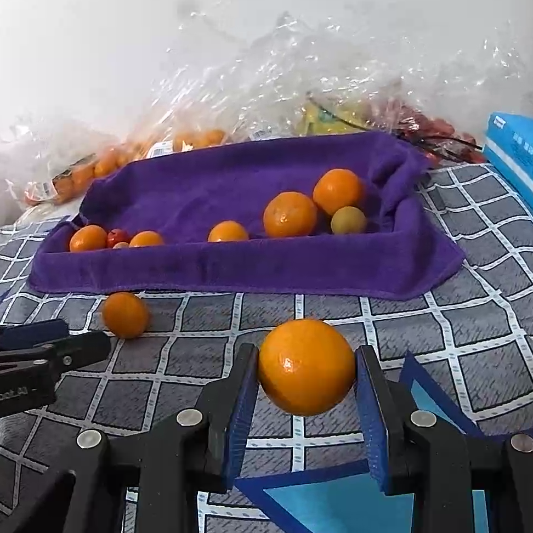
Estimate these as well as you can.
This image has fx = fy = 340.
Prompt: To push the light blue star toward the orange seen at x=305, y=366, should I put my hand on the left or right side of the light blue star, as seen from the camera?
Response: right

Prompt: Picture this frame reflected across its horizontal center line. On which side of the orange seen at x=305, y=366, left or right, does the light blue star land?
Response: right

